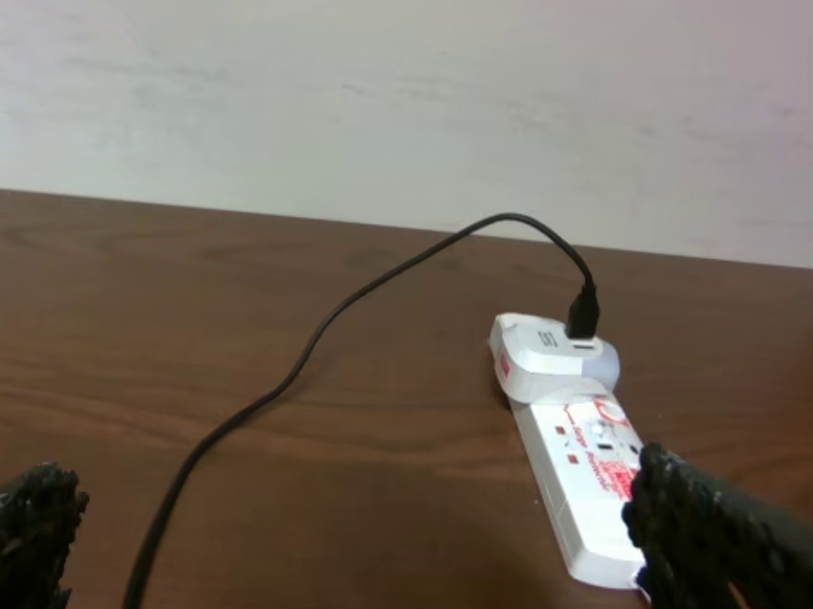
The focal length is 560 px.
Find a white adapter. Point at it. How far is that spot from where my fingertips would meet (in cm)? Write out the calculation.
Where the fingertips would meet: pixel (335, 510), depth ~ 9.5 cm
White adapter: pixel (554, 370), depth ~ 32.7 cm
Ahead = object depth - fingertip depth = 32.7 - 9.5 = 23.2 cm
Right of the fingertips ~ 12.8 cm
Down from the fingertips ~ 0.4 cm
Distance = sqrt(ahead**2 + right**2 + down**2) = sqrt(23.2**2 + 12.8**2 + 0.4**2) = 26.5 cm
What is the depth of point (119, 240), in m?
0.542
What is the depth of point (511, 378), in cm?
34.1
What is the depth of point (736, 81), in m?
0.534
